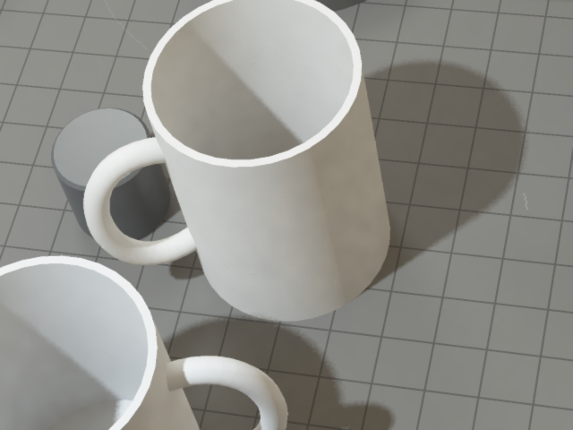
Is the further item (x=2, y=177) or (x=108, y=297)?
(x=2, y=177)

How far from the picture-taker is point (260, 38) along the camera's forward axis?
0.674 metres

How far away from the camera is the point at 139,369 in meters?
0.659

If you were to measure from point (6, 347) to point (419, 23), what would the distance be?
0.258 meters

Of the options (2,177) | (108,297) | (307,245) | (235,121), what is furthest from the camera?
(2,177)

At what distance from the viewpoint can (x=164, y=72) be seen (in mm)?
652

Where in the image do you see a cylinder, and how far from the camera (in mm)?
(92,145), 713 mm

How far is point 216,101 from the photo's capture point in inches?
27.36

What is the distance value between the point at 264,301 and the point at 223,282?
19mm

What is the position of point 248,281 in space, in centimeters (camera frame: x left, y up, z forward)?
(1.5, -2.7, 68.1)

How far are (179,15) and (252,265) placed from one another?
17.8 cm

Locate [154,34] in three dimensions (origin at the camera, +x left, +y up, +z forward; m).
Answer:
(0.062, 0.084, 0.798)

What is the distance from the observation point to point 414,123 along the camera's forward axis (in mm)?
749

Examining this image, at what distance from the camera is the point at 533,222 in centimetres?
71.2

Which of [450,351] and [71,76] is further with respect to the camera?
[71,76]

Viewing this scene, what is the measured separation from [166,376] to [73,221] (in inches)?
6.85

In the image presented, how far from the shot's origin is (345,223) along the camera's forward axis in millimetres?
661

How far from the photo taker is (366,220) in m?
0.675
